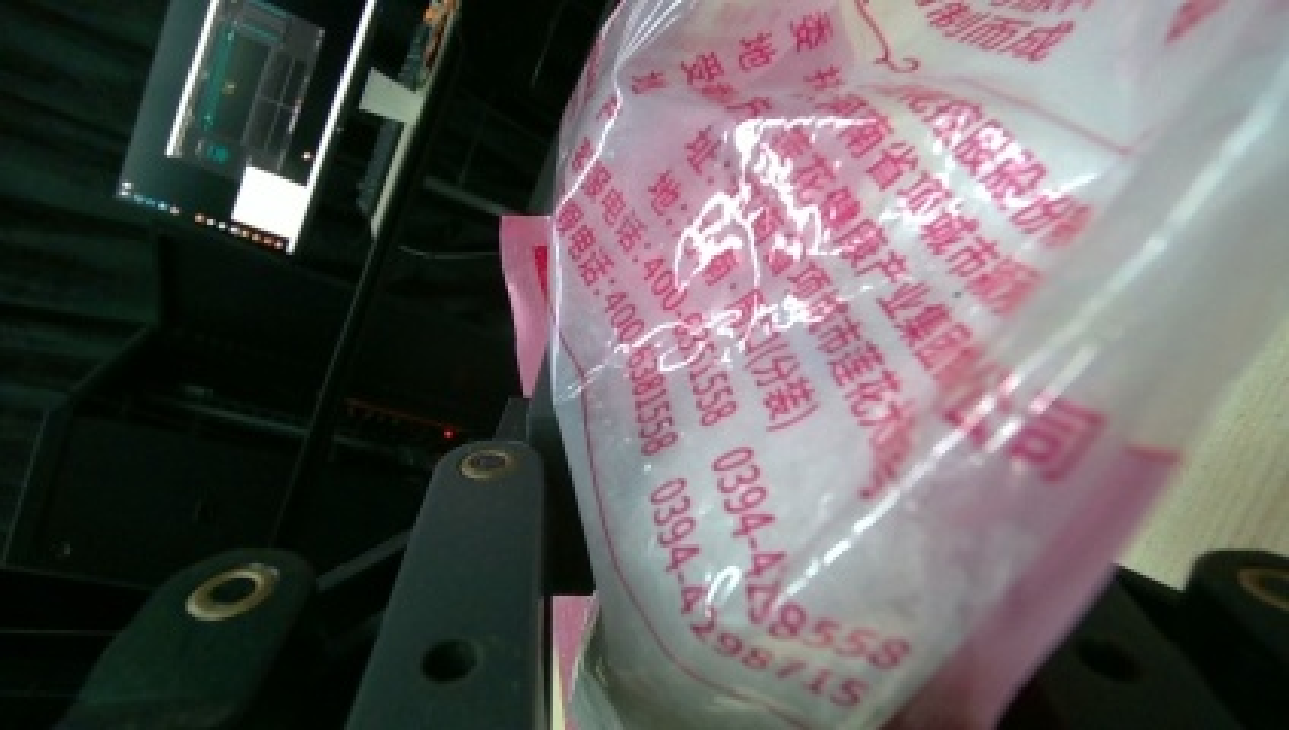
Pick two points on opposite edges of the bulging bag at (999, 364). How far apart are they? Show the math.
Physical size ≈ 7.8 cm
Edge pixels: (551, 364), (1244, 364)
Size in the image = 1244 − 551 = 693 px
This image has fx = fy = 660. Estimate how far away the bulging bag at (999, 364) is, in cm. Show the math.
Distance from the camera = focal length × physical size ÷ size in the image = 660 × 7.8 ÷ 693 = 7.4 cm
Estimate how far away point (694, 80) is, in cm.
9.5
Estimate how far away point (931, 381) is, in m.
0.064
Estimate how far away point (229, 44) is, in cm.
140.0
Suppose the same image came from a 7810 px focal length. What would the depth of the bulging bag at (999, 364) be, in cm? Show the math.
Distance from the camera = focal length × physical size ÷ size in the image = 7810 × 7.8 ÷ 693 = 87.9 cm
